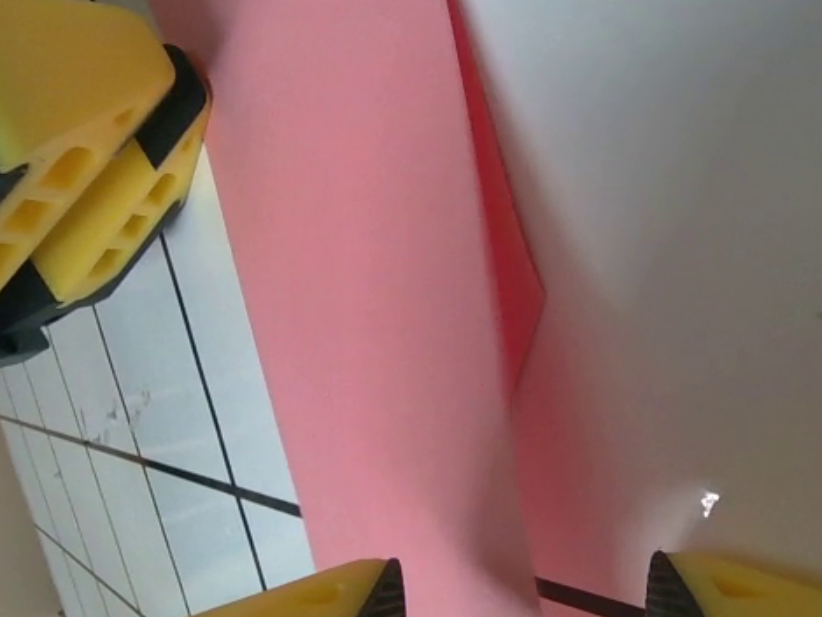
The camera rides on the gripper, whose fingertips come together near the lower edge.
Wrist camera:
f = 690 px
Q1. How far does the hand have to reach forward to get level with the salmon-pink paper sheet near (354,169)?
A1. 5.9 cm

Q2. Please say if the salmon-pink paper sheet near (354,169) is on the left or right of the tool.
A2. left

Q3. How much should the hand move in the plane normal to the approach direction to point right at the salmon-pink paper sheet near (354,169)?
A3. 3.1 cm to the left; 4.3 cm up

